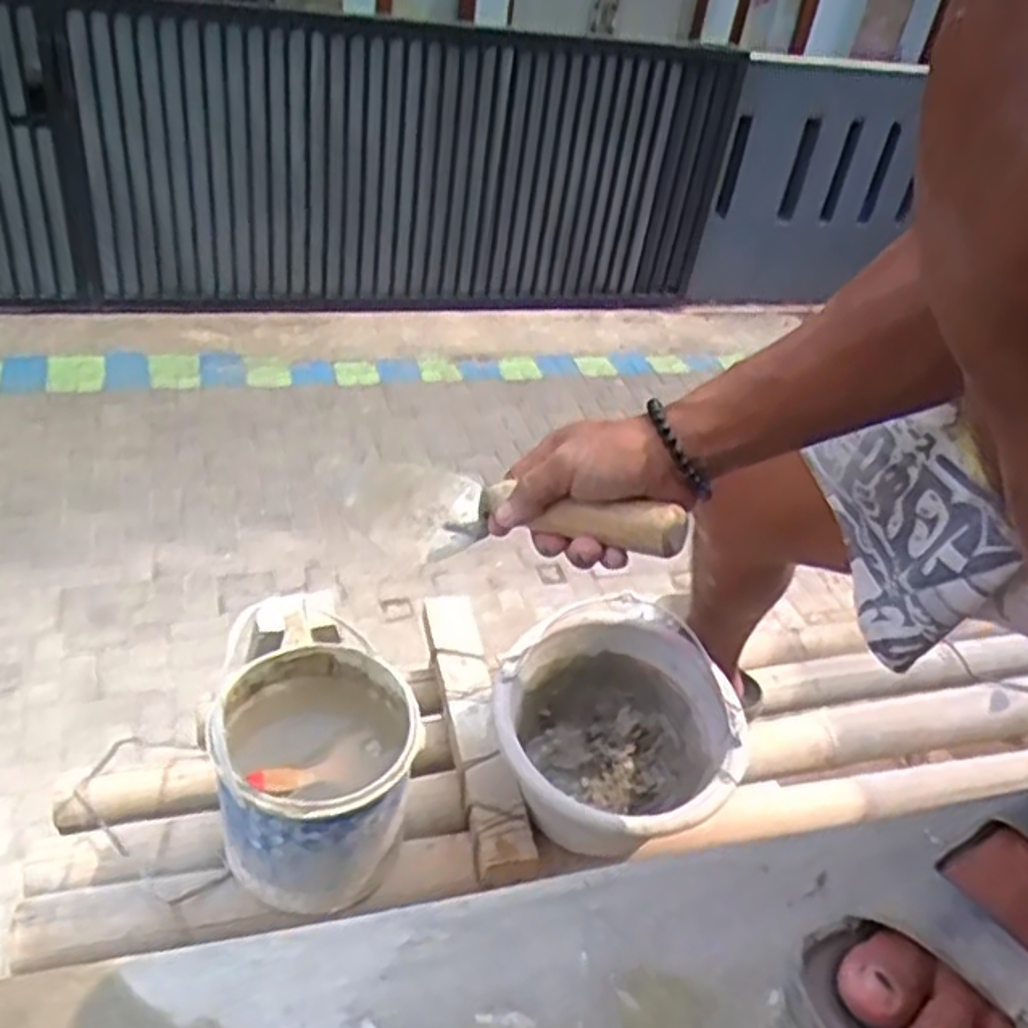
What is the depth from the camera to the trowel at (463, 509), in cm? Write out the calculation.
Edges: (344, 500), (681, 552)
Physical span across the line of sight ≈ 21.7 cm
Span in the image = √((681 - 344)² + (552 - 500)²) = 341 px
Focal length ≈ 940 px
Distance from the camera = focal length · physical span / span in the image = 940 · 21.7 / 341 = 59.8 cm
